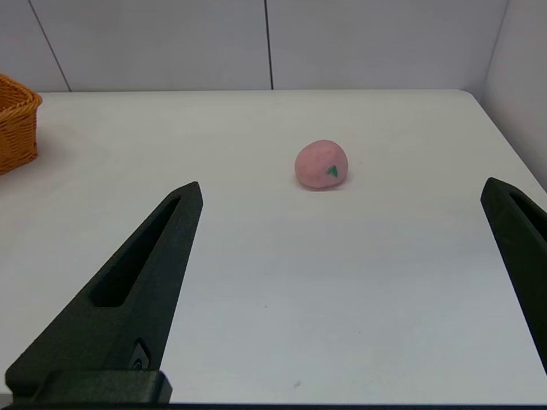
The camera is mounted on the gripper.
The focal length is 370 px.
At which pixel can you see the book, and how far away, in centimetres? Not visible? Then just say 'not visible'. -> not visible
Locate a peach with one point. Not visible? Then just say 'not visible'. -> (321, 163)
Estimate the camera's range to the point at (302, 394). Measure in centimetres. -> 24.5cm
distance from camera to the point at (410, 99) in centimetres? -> 60.7cm
